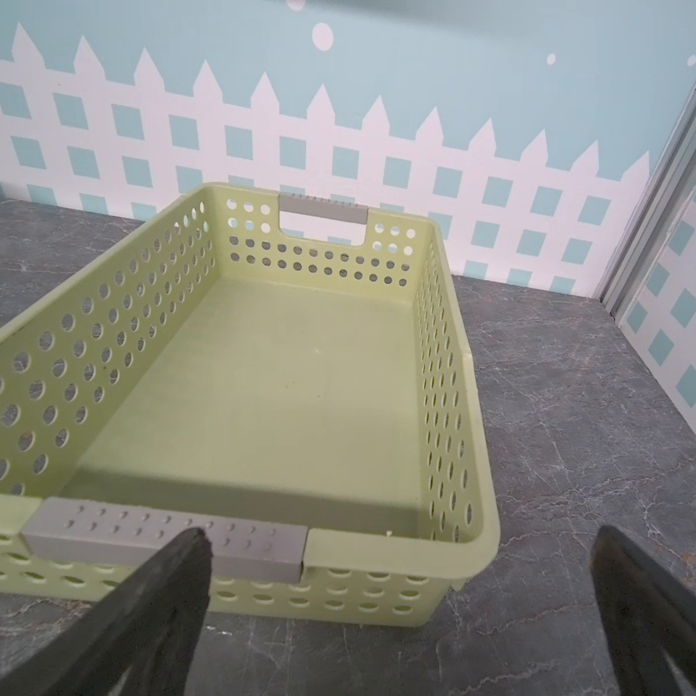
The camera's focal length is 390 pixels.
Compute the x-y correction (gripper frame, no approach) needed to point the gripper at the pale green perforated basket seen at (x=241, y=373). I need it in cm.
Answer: left by 11.1 cm, then down by 6.3 cm
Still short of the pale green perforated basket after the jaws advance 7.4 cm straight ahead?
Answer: yes
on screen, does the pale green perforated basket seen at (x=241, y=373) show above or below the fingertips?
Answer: above
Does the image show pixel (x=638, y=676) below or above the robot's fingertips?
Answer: below
